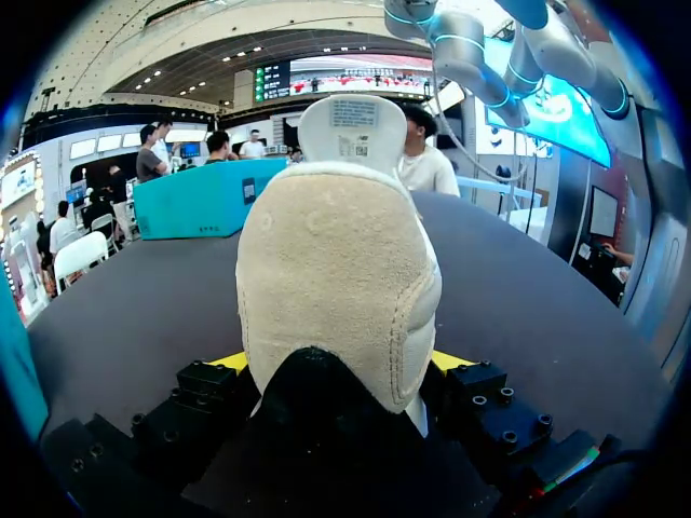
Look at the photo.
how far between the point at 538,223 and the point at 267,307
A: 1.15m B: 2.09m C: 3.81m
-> B: 2.09m
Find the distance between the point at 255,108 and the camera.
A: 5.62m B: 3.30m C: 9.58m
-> A: 5.62m
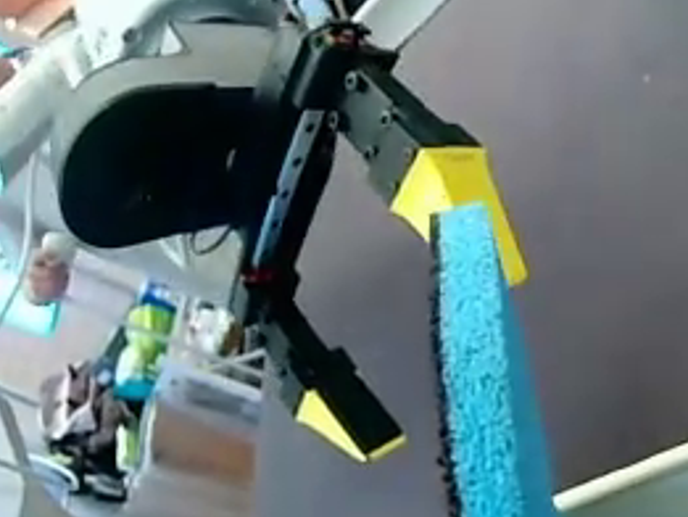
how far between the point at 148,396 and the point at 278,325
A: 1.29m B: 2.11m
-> B: 2.11m
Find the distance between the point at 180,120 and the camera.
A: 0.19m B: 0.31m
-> A: 0.19m
